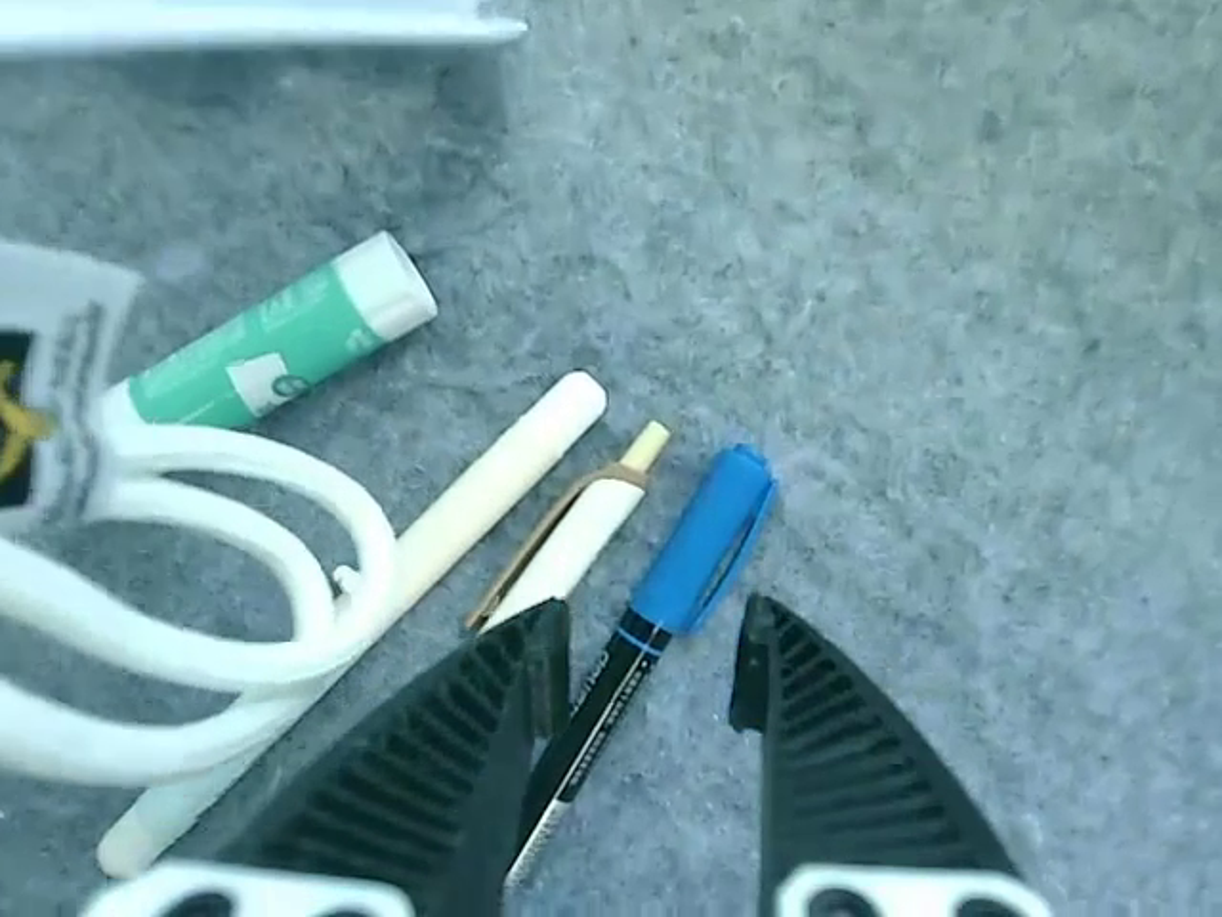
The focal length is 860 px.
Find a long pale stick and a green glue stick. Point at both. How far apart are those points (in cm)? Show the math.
Long pale stick: pixel (470, 505), depth ≈ 17.5 cm
Green glue stick: pixel (268, 352), depth ≈ 16.8 cm
Gap in the image plane ≈ 4.9 cm
Depth gap = 17.5 − 16.8 = 0.7 cm
Total distance = √(gap in the image plane² + depth gap²) = √(4.9² + 0.7²) = 4.9 cm
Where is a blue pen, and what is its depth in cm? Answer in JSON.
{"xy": [695, 543], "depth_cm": 17.2}
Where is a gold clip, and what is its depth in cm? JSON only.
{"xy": [543, 537], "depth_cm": 17.9}
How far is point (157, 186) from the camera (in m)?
0.189
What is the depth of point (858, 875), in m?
0.076
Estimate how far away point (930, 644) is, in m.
0.179
